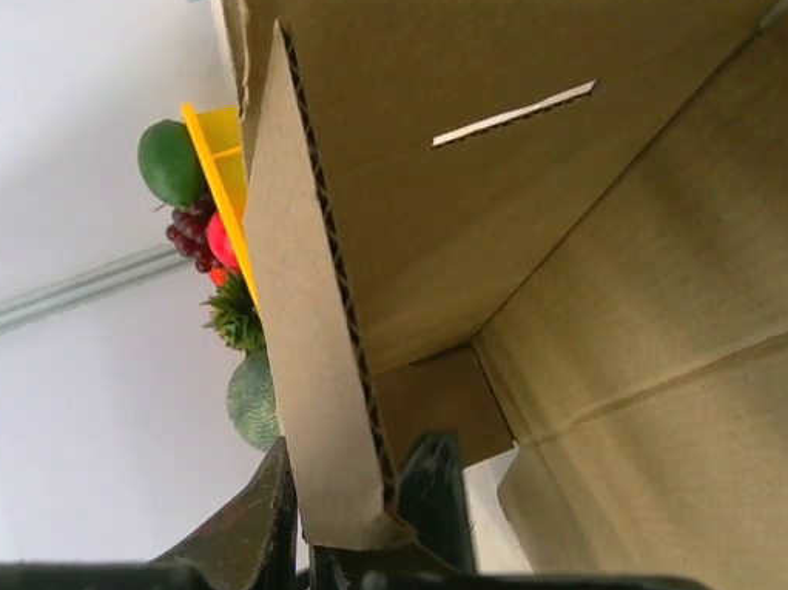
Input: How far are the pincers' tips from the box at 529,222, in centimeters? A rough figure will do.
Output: About 8 cm
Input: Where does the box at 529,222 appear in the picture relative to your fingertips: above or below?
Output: Above
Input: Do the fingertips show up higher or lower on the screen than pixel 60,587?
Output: Higher
